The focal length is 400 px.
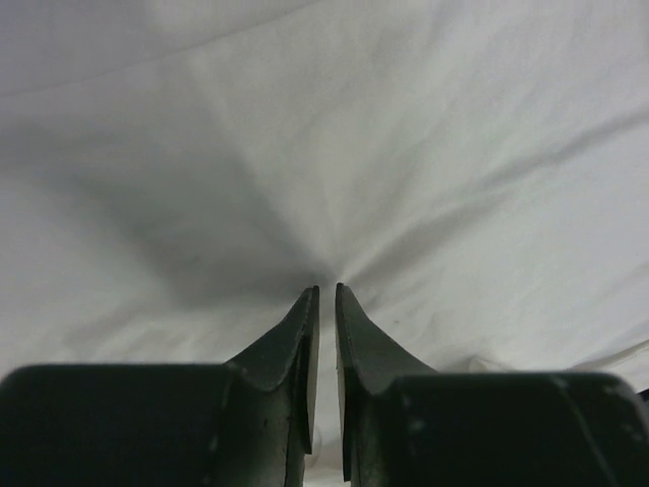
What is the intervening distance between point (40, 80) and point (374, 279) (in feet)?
0.393

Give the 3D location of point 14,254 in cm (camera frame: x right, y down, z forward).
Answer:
(-9.1, 0.3, 11.3)

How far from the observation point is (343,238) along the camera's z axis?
141 mm

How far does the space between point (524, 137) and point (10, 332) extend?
18.3cm

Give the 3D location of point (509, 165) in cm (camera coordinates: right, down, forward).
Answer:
(6.4, -2.8, 14.2)

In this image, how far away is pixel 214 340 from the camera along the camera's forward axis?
6.13 inches

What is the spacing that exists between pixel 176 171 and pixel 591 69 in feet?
0.435

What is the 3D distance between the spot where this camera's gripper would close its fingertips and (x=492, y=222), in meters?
0.072

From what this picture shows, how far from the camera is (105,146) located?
10.2 cm

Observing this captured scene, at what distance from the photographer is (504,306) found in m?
0.194

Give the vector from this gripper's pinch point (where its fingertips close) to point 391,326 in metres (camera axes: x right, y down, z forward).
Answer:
(0.029, 0.018, 0.030)

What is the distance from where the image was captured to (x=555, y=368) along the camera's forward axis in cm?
25.3

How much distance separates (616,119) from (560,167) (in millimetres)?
24

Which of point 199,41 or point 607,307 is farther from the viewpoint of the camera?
point 607,307

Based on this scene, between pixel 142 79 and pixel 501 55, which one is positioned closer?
pixel 142 79

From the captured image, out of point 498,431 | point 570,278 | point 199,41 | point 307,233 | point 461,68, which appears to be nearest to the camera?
point 498,431

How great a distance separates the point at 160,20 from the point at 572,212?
16.4 cm

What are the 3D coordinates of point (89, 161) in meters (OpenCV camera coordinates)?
(-0.063, -0.022, 0.103)

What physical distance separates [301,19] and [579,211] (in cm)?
13.8

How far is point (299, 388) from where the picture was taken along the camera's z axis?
0.087 meters

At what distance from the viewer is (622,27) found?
4.72 inches

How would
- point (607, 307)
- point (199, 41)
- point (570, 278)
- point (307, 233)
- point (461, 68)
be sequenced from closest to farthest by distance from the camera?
point (199, 41)
point (461, 68)
point (307, 233)
point (570, 278)
point (607, 307)

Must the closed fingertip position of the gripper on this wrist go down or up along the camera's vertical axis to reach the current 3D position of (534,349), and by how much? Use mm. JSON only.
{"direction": "down", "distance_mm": 42}

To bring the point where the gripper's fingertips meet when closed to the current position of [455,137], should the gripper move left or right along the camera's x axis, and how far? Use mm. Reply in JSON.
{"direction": "right", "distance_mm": 42}

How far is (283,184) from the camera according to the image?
0.122m

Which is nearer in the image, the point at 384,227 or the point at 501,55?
the point at 501,55

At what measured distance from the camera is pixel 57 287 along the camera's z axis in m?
0.123
